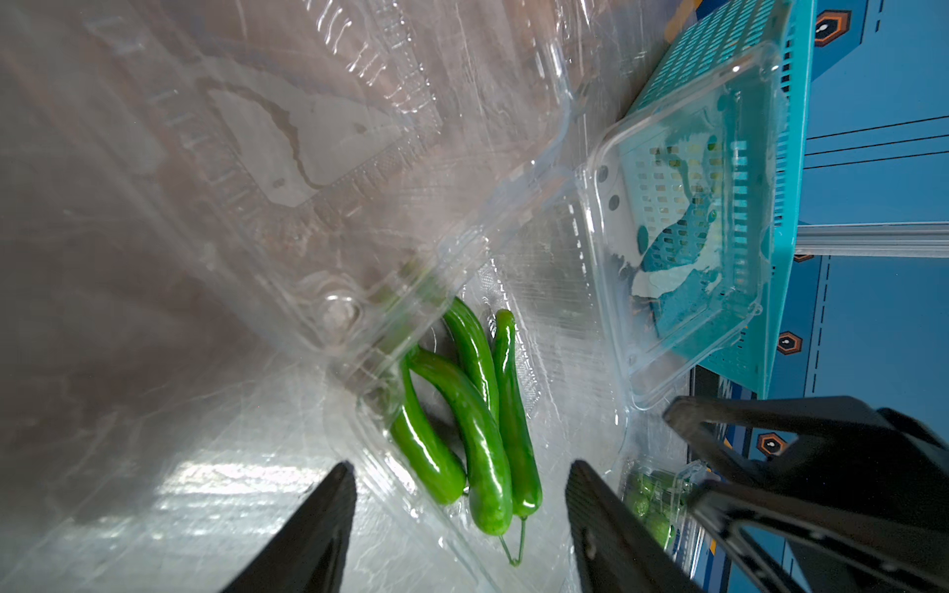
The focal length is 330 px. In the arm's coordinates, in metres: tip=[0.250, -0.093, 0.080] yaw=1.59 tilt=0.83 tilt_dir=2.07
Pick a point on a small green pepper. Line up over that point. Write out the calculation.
Small green pepper: pixel (489, 470)
Where the gripper would land: (356, 403)
Error right in the image ≈ 0.048 m
Error up in the image ≈ -0.036 m
Image right, in the arm's axes = (cos(yaw), sin(yaw)) = (cos(1.59), sin(1.59)) = (-0.019, 1.000)
Image up, in the arm's axes = (-sin(yaw), cos(yaw)) = (-1.000, -0.019)
Move = error right × image right + error up × image up = 0.048 × (-0.019, 1.000) + (-0.036) × (-1.000, -0.019) = (0.035, 0.049) m
New position = tip + move = (0.250, -0.093) + (0.035, 0.049) = (0.285, -0.044) m
Distance to move = √(0.035² + 0.049²) = 0.060 m
Lined up to begin with (within 0.02 m)? 0.060 ≥ 0.02, so no
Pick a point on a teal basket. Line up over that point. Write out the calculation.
Teal basket: pixel (729, 31)
Where the gripper would land: (356, 403)
Error right in the image ≈ 0.270 m
Error up in the image ≈ 0.214 m
Image right, in the arm's axes = (cos(yaw), sin(yaw)) = (cos(1.59), sin(1.59)) = (-0.019, 1.000)
Image up, in the arm's axes = (-sin(yaw), cos(yaw)) = (-1.000, -0.019)
Move = error right × image right + error up × image up = 0.270 × (-0.019, 1.000) + 0.214 × (-1.000, -0.019) = (-0.219, 0.266) m
New position = tip + move = (0.250, -0.093) + (-0.219, 0.266) = (0.031, 0.173) m
Distance to move = √((-0.219)² + 0.266²) = 0.345 m
Lined up to begin with (within 0.02 m)? 0.345 ≥ 0.02, so no
